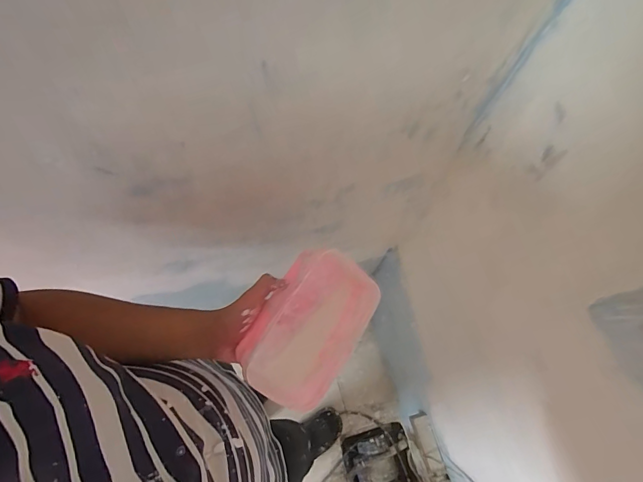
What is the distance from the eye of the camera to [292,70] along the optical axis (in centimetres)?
33.4

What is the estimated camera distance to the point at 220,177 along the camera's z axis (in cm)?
47.1

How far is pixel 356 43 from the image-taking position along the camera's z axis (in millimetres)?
327

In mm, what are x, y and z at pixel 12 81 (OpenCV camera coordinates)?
(-225, -116, 266)

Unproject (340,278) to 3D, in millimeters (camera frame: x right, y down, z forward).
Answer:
(25, 51, 494)

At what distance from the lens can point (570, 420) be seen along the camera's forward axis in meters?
0.485

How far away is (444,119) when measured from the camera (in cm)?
47.6

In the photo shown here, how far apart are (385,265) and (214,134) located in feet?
2.656

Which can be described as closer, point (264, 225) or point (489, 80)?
point (489, 80)

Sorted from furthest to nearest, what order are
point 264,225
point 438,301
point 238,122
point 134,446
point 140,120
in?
1. point 438,301
2. point 264,225
3. point 238,122
4. point 140,120
5. point 134,446

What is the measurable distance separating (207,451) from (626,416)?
435 millimetres

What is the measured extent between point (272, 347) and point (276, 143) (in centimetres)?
26.2

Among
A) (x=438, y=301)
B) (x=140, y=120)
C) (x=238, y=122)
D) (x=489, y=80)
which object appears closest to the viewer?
(x=140, y=120)

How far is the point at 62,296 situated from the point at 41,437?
0.266 meters

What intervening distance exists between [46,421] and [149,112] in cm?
25.0

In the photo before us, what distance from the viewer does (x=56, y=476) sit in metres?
0.207

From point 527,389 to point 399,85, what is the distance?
19.92 inches

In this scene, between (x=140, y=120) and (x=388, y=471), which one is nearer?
(x=140, y=120)

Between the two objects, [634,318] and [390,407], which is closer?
[634,318]

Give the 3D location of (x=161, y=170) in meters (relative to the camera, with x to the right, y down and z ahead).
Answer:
(-0.184, -0.081, 0.420)

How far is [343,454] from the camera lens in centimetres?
134.5

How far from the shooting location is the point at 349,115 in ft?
1.389

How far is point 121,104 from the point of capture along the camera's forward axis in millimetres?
311
